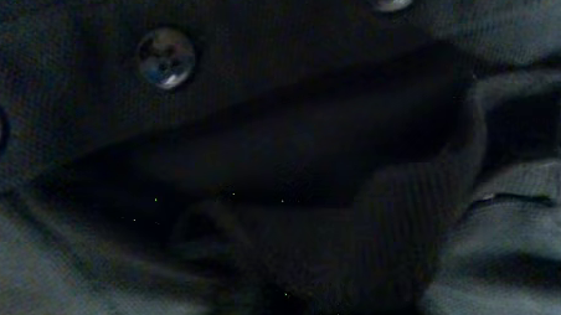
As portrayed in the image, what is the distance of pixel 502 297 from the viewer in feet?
0.329

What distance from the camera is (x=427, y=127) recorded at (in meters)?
0.088

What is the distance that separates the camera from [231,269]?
9.1 cm

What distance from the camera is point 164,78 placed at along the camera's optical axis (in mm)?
87

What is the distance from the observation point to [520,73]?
0.274ft

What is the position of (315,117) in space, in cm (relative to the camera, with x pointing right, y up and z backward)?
(0.8, 0.9, -8.8)

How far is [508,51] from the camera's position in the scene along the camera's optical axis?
8.2cm

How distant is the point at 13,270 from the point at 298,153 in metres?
0.073

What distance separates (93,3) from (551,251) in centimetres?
12.0

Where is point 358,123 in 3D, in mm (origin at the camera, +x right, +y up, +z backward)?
(17, 8, -88)

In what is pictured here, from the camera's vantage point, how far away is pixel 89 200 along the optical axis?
94 mm

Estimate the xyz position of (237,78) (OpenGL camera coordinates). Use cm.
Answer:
(-0.9, 1.7, -8.7)

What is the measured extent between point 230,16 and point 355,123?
0.035 metres

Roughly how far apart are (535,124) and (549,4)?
0.084ft

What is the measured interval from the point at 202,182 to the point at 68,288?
0.143ft

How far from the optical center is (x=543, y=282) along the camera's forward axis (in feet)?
0.326

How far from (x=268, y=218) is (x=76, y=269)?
48 millimetres

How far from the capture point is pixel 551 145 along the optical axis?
83 millimetres
